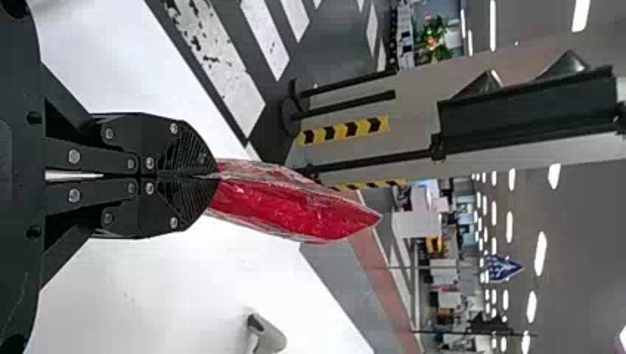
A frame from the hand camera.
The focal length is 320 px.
| estimated depth of pixel 607,44 | 2.18 meters |
| camera range to pixel 521,313 | 8.09 meters |
| pixel 539,325 distance from viewpoint | 6.95 meters |
| depth of pixel 355,270 | 3.87 meters |
| depth reading for pixel 443,89 | 2.52 meters |
